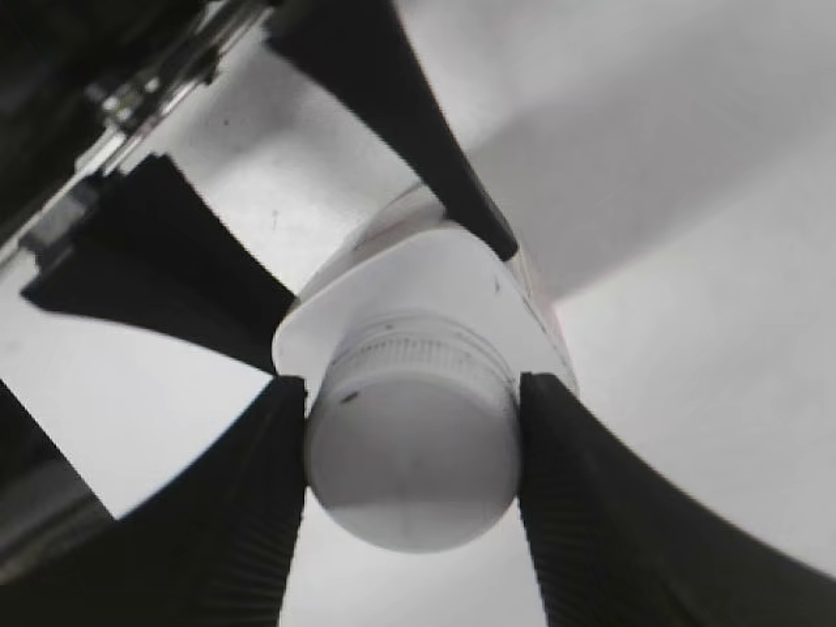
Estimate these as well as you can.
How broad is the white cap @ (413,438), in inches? 1.5 in
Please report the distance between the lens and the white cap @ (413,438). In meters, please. 0.110 m
